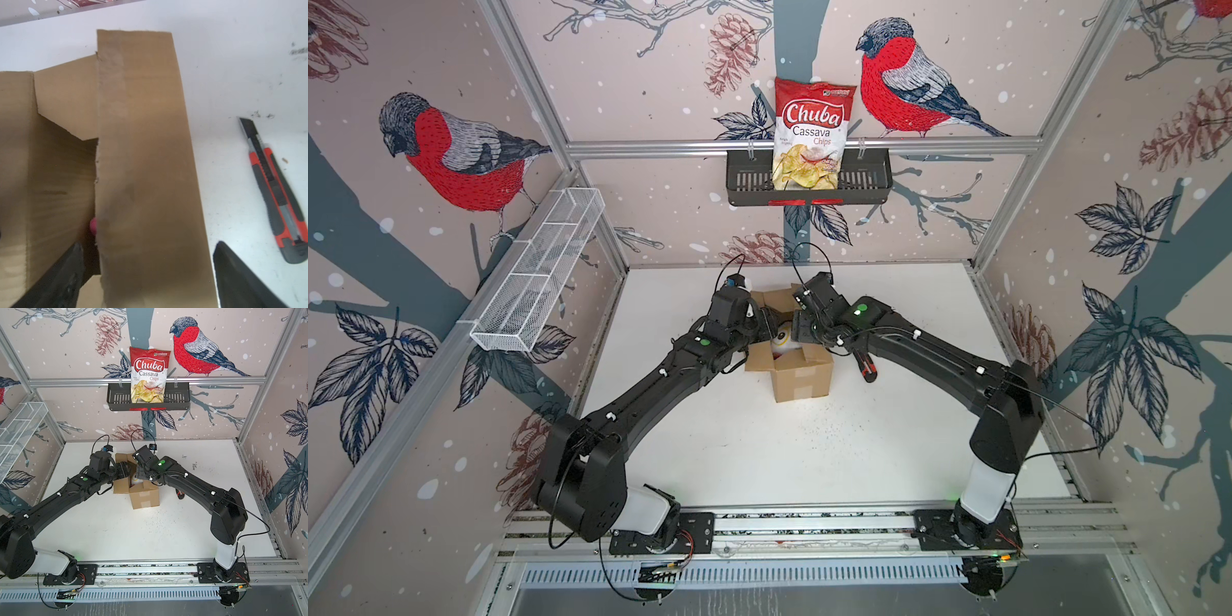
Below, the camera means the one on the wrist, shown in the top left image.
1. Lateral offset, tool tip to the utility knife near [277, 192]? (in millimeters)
Something like 176 millimeters right.
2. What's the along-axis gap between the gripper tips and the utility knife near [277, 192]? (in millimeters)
Estimated 123 millimeters.
